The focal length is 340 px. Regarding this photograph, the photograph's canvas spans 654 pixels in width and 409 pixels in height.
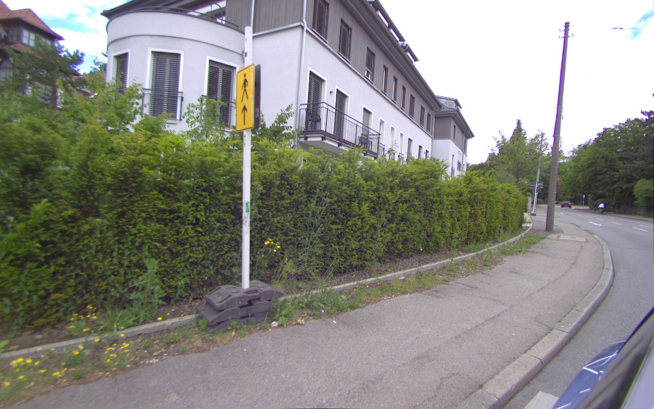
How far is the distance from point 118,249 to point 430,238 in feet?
19.2

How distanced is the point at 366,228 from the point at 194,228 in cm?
279

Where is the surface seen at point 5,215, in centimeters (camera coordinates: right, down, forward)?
(-289, 13, 308)

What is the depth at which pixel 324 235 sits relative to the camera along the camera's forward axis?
5.20m

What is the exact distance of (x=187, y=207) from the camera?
153 inches

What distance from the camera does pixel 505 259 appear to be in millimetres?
7810

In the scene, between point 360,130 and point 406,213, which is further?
point 360,130

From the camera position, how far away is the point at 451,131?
112 feet

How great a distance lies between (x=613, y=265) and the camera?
757 cm

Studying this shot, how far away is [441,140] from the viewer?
34.6m

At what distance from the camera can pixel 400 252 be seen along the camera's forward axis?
6.64 meters

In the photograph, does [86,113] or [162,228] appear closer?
[162,228]

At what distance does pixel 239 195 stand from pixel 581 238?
1359cm

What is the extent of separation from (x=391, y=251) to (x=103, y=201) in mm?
4732

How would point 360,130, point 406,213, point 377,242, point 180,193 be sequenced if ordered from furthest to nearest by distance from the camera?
point 360,130, point 406,213, point 377,242, point 180,193

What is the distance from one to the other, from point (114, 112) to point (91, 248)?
6.69 m

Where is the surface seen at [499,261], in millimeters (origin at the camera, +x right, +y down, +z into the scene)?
(3969, 1318, 7571)

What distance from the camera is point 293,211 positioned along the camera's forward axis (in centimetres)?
495

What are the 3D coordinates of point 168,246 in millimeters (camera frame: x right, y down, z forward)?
(-1761, 508, 3861)

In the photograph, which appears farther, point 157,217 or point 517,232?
point 517,232

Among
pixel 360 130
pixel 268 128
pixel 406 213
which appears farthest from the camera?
pixel 360 130

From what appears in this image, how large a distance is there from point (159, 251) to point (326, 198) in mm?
2357

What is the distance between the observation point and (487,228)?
9.48 metres
